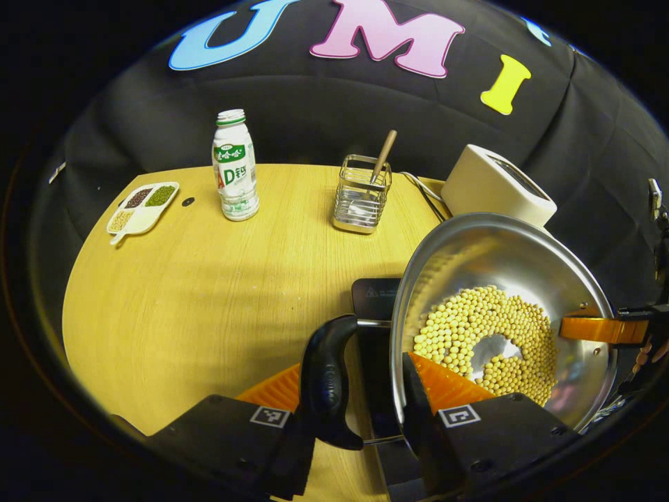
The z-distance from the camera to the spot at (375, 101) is 44.5 centimeters.
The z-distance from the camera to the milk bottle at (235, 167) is 27.7 centimeters.
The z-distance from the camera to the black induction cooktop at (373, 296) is 22.3 centimeters.
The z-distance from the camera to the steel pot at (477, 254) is 19.7 centimeters.
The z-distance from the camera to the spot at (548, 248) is 17.0 centimeters.
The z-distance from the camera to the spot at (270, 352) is 21.4 centimeters.
